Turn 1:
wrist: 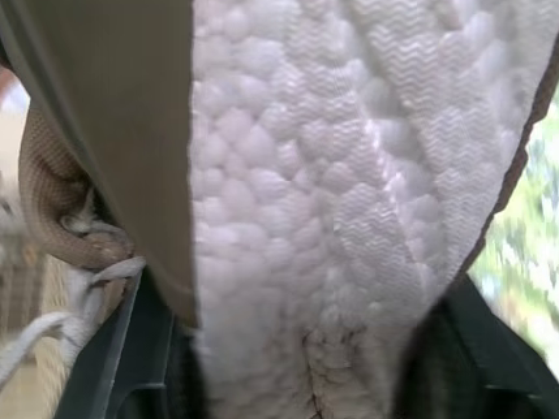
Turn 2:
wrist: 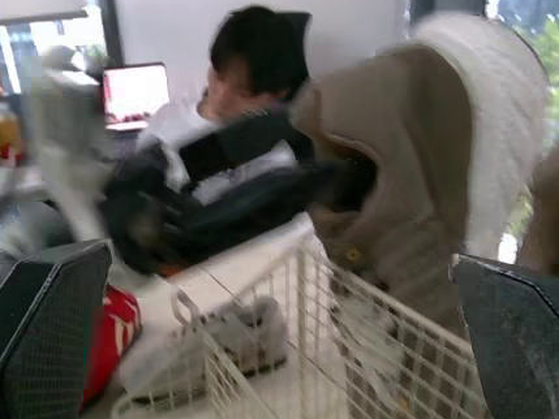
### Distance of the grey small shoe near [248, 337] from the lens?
45.3 cm

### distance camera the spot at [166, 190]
23.0 cm

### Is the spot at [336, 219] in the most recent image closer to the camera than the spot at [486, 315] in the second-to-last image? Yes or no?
No

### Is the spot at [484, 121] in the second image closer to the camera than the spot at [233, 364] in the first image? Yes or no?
No

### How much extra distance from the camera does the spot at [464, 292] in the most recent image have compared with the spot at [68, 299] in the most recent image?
2.3 cm

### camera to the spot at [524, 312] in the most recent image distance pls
7.9 cm

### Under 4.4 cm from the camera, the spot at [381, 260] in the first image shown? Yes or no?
No

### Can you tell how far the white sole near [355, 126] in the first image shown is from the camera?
5.8 cm

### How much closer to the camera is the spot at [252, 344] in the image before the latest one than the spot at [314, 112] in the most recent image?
19.3 cm

